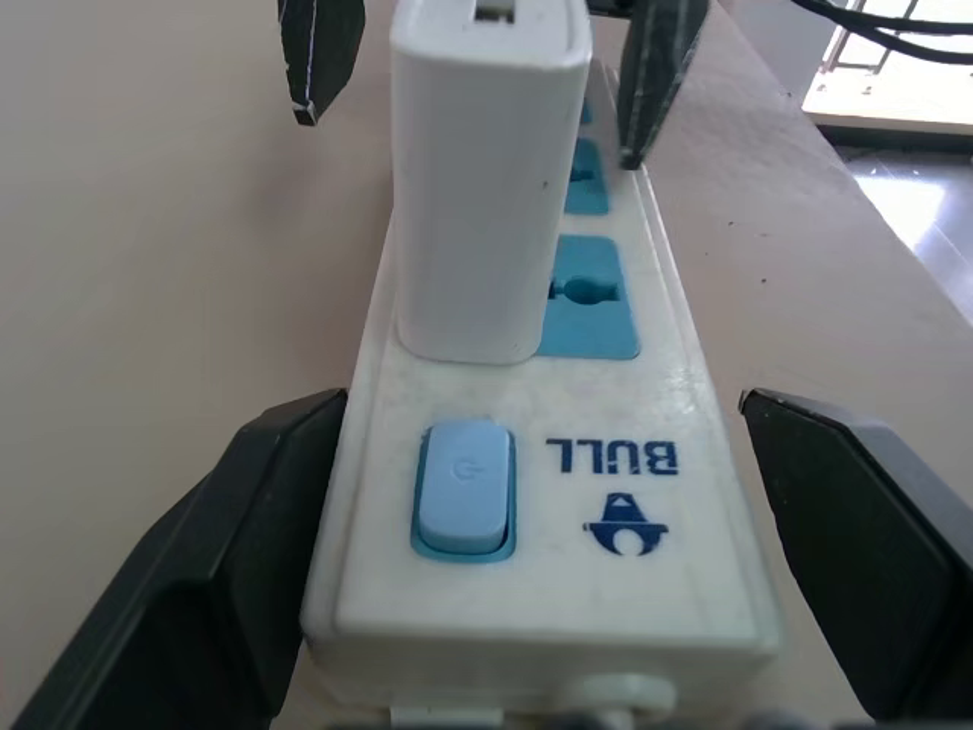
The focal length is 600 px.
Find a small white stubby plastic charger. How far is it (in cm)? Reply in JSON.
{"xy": [624, 601], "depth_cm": 7.0}
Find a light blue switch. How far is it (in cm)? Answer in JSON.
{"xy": [464, 495], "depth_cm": 7.5}
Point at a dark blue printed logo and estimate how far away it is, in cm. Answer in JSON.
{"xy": [624, 516], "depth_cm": 7.7}
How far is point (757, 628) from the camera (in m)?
0.07
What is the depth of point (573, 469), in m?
0.08
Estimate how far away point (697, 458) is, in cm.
8.4
